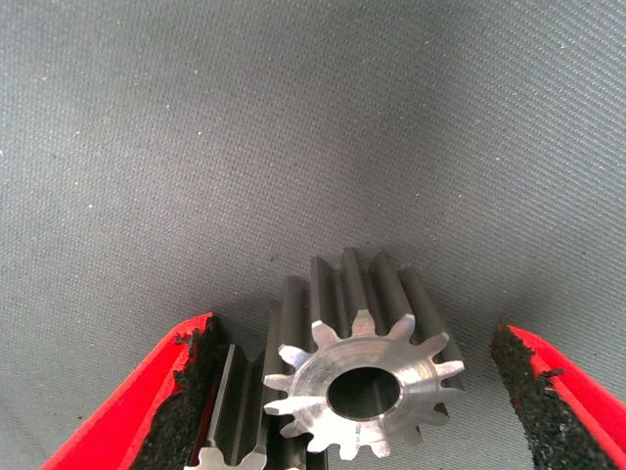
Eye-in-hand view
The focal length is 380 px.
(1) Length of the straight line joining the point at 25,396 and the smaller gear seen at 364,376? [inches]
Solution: 3.8
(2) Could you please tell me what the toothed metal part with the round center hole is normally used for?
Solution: Transmitting rotation between machine parts
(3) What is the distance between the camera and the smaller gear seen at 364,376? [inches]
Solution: 3.3
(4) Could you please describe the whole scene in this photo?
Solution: A shiny metal gear with a round hole through its center sits between two red and black gripper fingers. Part of another toothed metal piece is visible beside it at the bottom edge. Behind them is a plain grey surface with a fine texture and a few small specks.
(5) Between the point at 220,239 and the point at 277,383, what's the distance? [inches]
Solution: 1.4
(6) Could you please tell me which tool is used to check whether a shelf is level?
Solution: A spirit level
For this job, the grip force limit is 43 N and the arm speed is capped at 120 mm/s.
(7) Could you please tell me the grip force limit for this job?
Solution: 43 N
